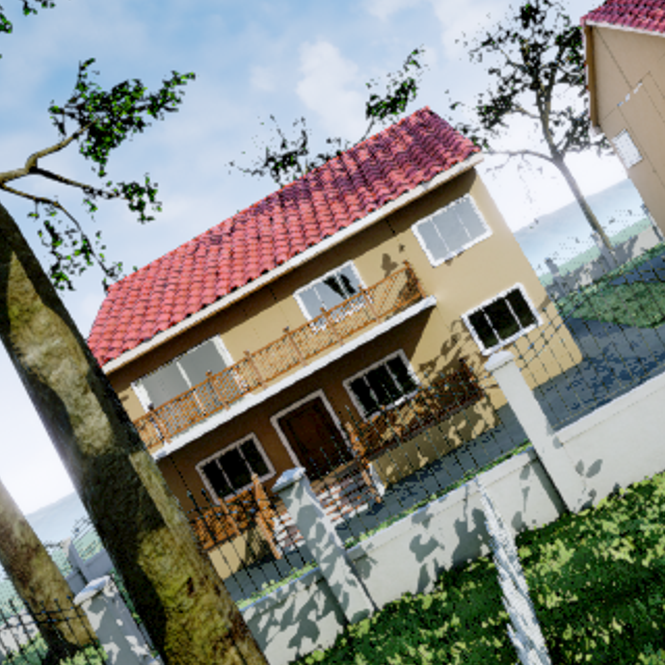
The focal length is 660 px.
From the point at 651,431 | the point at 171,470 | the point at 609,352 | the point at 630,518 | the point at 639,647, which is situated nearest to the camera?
the point at 639,647

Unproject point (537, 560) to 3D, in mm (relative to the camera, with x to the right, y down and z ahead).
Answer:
(2576, 2799, 8199)

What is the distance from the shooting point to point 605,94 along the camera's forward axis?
82.3 feet

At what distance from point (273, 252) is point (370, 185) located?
11.9 feet

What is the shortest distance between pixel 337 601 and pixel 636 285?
21814 millimetres

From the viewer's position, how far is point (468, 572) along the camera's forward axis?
29.4ft

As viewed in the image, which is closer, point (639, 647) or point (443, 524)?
point (639, 647)

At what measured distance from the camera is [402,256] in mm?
19368

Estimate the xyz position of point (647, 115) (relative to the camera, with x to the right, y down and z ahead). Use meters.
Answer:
(11.56, -7.97, 22.53)

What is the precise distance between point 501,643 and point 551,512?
8.68ft

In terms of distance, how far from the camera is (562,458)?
352 inches

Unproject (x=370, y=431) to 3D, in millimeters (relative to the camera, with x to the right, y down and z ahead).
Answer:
(1246, 2831, 19795)

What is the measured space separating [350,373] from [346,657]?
11.6 m

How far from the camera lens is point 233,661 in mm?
6220

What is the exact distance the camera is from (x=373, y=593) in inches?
378

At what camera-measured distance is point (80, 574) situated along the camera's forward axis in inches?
1215

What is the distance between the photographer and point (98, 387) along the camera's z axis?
663 cm

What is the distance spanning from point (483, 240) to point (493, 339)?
294 centimetres

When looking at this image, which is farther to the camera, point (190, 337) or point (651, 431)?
point (190, 337)

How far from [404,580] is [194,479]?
1230cm

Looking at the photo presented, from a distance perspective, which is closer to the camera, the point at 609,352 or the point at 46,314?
the point at 46,314

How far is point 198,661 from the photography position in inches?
243

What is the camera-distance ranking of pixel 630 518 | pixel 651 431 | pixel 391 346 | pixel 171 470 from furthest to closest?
pixel 171 470 > pixel 391 346 > pixel 651 431 > pixel 630 518
